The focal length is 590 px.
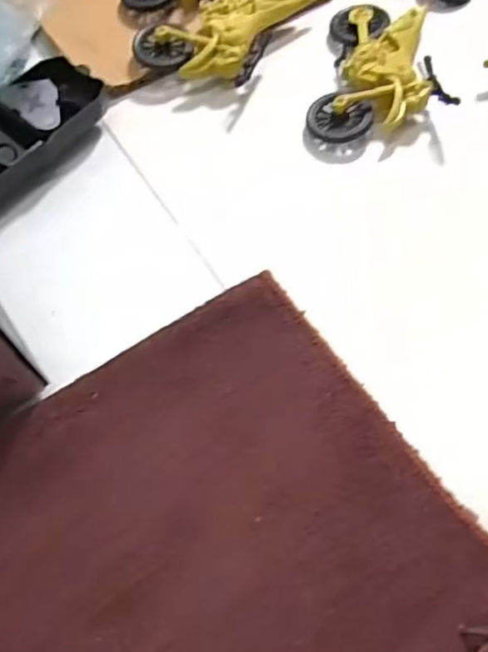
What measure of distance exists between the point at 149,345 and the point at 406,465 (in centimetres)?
13.0

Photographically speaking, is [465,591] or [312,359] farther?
[312,359]

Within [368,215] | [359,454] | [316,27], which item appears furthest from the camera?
[316,27]

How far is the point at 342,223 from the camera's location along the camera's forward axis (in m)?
0.350

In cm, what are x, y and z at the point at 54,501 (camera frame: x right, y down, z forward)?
(-8.1, 7.5, 25.2)

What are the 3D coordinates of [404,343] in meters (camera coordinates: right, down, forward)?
(0.095, 0.011, 0.354)

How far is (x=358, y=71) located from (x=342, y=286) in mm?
128

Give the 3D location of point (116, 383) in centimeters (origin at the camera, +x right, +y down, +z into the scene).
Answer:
(-6.0, 2.7, 27.8)

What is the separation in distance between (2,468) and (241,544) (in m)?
0.111

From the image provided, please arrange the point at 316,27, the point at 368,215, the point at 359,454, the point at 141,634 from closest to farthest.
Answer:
the point at 141,634, the point at 359,454, the point at 368,215, the point at 316,27

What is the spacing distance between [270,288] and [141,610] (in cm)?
15.4

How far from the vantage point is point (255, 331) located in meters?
0.283

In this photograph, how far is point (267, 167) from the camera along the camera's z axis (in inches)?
13.65

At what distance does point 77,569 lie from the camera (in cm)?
24.1

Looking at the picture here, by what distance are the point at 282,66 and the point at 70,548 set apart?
308 mm

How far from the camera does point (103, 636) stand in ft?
0.753

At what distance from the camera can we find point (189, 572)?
0.240 metres

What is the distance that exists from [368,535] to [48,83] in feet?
0.992

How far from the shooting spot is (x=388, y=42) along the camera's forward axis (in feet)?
1.177

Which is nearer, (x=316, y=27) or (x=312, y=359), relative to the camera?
(x=312, y=359)

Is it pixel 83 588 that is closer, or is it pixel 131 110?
pixel 83 588

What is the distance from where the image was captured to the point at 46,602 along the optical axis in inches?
9.28

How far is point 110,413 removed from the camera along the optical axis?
271 millimetres
